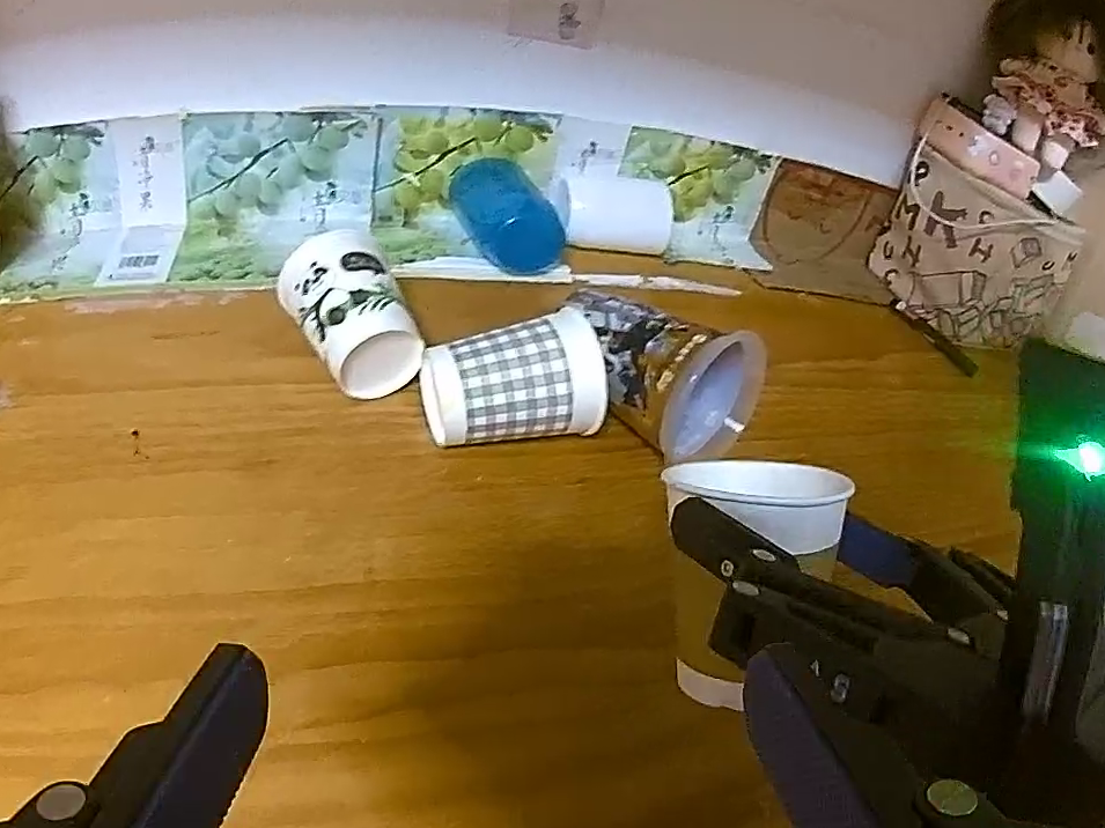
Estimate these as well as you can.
[INFO] the paper cup at (339, 293) → the white printed cup at (520, 382) length: 0.12 m
[INFO] max dimension of the white printed cup at (520, 382): 0.10 m
[INFO] width of the paper cup at (339, 293) in scene: 0.06 m
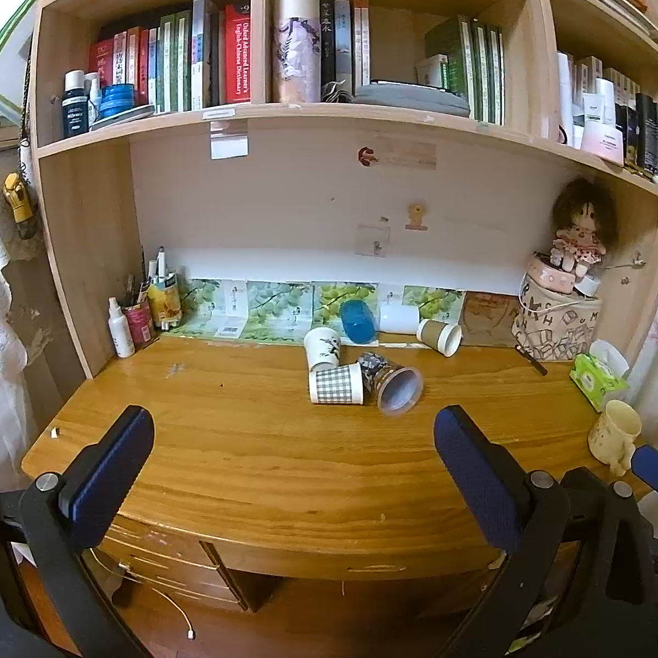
[INFO] the white cup at (321, 342) → the paper cup at (339, 386) length: 0.12 m
